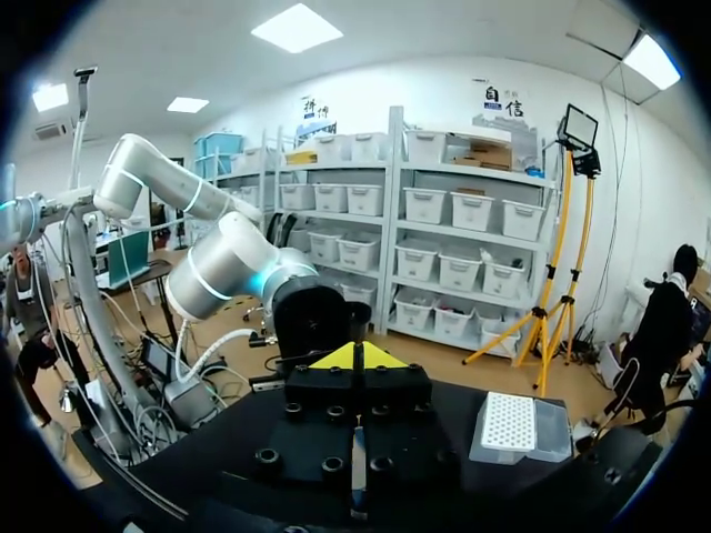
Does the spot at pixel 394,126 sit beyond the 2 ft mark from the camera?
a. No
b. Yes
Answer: b. Yes
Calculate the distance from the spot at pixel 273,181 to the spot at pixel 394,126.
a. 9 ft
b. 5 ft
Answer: b. 5 ft
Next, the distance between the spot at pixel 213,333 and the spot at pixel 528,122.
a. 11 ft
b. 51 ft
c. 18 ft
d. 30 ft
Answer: a. 11 ft
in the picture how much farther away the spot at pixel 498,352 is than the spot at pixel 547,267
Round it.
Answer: 1 ft
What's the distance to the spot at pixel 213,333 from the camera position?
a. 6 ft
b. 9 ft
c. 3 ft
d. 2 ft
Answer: a. 6 ft
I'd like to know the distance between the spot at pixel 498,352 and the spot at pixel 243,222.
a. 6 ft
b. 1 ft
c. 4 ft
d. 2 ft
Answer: a. 6 ft
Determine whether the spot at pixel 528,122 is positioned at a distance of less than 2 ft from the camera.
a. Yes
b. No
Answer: b. No
